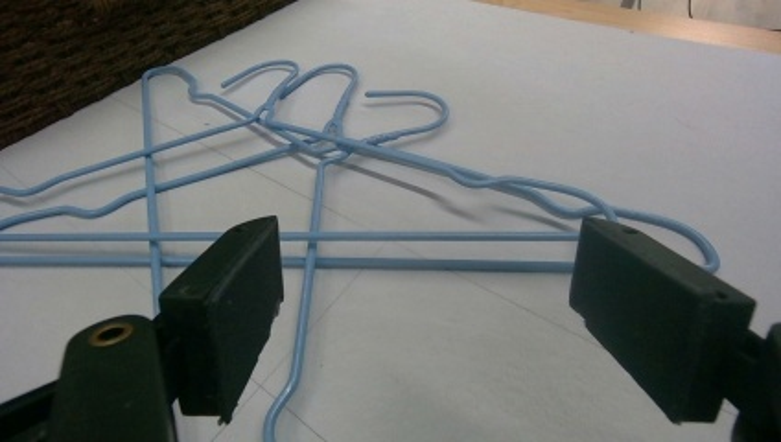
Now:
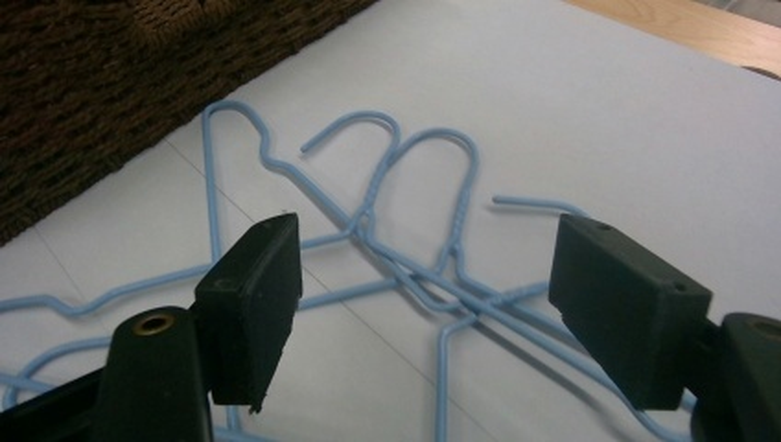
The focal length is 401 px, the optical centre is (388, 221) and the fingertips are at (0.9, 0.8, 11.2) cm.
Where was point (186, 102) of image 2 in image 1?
[128, 64]
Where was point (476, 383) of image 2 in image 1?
[348, 198]
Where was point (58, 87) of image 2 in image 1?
[17, 34]
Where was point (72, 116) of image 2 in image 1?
[29, 62]
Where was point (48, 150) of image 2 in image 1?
[7, 88]
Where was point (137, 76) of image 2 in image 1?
[85, 38]
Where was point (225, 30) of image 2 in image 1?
[159, 10]
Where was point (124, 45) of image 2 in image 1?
[74, 5]
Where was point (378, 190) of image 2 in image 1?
[279, 102]
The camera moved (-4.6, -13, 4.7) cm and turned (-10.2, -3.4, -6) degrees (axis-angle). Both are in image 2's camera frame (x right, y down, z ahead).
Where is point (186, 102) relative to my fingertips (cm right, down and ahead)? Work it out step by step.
Match in image 1: (128, 64)
Lens distortion: small
With the camera's turn undone = (128, 64) rotated by (10.2, 3.4, 6) degrees = (160, -46)
Parallax in y = -46 − 102 = -148 px
Pixels from centre = -46 − 221 = -267 px
Depth = (focal length × move down − pixels from centre × move ahead) ÷ parallax = (401 × (-13) − (-267) × 4.7) ÷ (-148) = (-5213 − (-1254.9)) ÷ (-148) = -3958.1 ÷ (-148) = 26.7 cm
Right of the camera ≈ -13.5 cm
Down from the camera ≈ -8.1 cm
From the fingertips = (right, down, depth) − fingertips = (-13.5, -8.1, 26.7) − (0.9, 0.8, 11.2) = (-14.4, -8.9, 15.5) cm
Between the fingers? no
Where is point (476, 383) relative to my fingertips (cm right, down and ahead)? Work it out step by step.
Match in image 1: (348, 198)
Lens distortion: small
With the camera's turn undone = (348, 198) rotated by (10.2, 3.4, 6) degrees = (378, 122)
Parallax in y = 122 − 383 = -261 px
Pixels from centre = 122 − 221 = -99 px
Depth = (focal length × move down − pixels from centre × move ahead) ÷ parallax = (401 × (-13) − (-99) × 4.7) ÷ (-261) = (-5213 − (-465.3)) ÷ (-261) = -4747.7 ÷ (-261) = 18.2 cm
Right of the camera = (x − centre x) × depth ÷ focal length = (476 − 388) × 18.2 ÷ 401 = 4.0 cm
Down from the camera = (y − centre y) × depth ÷ focal length = (383 − 221) × 18.2 ÷ 401 = 7.4 cm
From the fingertips = (right, down, depth) − fingertips = (4.0, 7.4, 18.2) − (0.9, 0.8, 11.2) = (3.1, 6.6, 7.0) cm
Between the fingers? no
